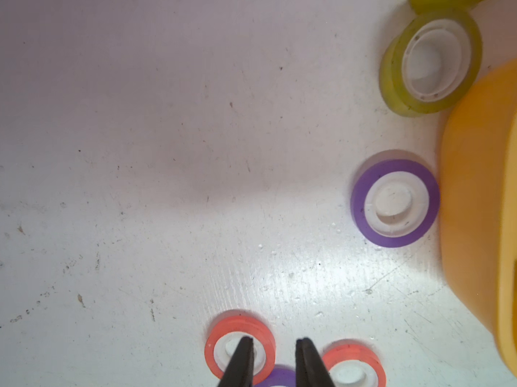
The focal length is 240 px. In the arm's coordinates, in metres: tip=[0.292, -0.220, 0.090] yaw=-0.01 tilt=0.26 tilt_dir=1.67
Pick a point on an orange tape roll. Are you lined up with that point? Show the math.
Orange tape roll: pixel (358, 375)
Where the gripper would land: (275, 265)
Error right in the image ≈ 0.064 m
Error up in the image ≈ -0.087 m
Image right, in the arm's axes = (cos(yaw), sin(yaw)) = (cos(-0.01), sin(-0.01)) = (1.000, -0.010)
Image up, in the arm's axes = (-sin(yaw), cos(yaw)) = (0.010, 1.000)
Move = error right × image right + error up × image up = 0.064 × (1.000, -0.010) + (-0.087) × (0.010, 1.000) = (0.063, -0.088) m
New position = tip + move = (0.292, -0.220) + (0.063, -0.088) = (0.355, -0.308) m
Length of the move = √(0.063² + (-0.088)²) = 0.108 m
Lined up (within 0.02 m)? 0.108 ≥ 0.02, so no
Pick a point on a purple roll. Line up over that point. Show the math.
Purple roll: pixel (389, 231)
Where the gripper would land: (275, 265)
Error right in the image ≈ 0.075 m
Error up in the image ≈ 0.025 m
Image right, in the arm's axes = (cos(yaw), sin(yaw)) = (cos(-0.01), sin(-0.01)) = (1.000, -0.010)
Image up, in the arm's axes = (-sin(yaw), cos(yaw)) = (0.010, 1.000)
Move = error right × image right + error up × image up = 0.075 × (1.000, -0.010) + 0.025 × (0.010, 1.000) = (0.075, 0.024) m
New position = tip + move = (0.292, -0.220) + (0.075, 0.024) = (0.367, -0.196) m
Length of the move = √(0.075² + 0.024²) = 0.079 m
Lined up before the move (within 0.02 m)? 0.079 ≥ 0.02, so no
